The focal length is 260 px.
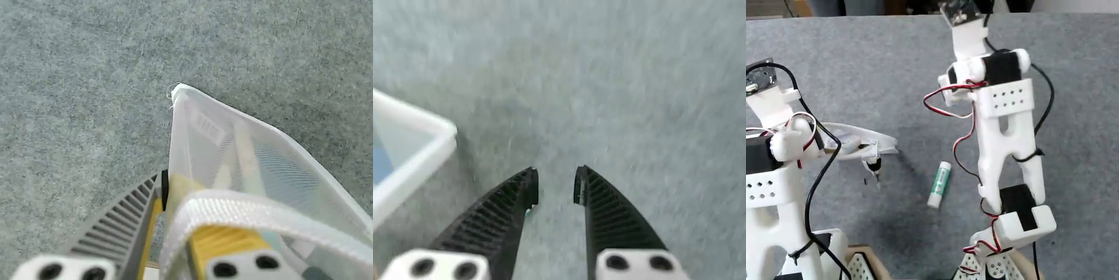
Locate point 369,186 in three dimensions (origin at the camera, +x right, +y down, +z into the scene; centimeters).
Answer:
(21.3, 5.6, 29.9)

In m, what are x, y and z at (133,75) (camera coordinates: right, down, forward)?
(-0.048, -0.062, 0.268)

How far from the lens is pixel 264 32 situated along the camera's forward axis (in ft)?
0.92

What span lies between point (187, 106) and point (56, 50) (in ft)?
0.46

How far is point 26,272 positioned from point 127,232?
3.1 cm

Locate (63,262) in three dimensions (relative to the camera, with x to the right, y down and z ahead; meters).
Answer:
(-0.031, 0.033, 0.069)

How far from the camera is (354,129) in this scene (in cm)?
29.4

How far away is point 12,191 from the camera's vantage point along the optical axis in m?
0.26

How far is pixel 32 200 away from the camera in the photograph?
26.2 cm

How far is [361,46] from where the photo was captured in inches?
11.51

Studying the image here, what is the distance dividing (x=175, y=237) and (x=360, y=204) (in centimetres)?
29.1

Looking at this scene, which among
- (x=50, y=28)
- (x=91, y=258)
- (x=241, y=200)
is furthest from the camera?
(x=50, y=28)

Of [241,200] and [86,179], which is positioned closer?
[241,200]

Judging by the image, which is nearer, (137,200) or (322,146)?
(137,200)

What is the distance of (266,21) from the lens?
0.28 metres

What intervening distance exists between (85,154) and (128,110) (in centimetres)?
6.1

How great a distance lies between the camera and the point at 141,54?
0.27 metres

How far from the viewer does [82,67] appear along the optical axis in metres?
0.26

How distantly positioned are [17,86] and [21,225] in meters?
0.14

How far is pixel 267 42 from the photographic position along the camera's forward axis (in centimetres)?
28.1

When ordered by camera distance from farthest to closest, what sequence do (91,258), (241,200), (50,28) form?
(50,28), (241,200), (91,258)

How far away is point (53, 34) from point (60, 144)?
107 millimetres

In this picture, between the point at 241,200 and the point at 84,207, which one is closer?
the point at 241,200
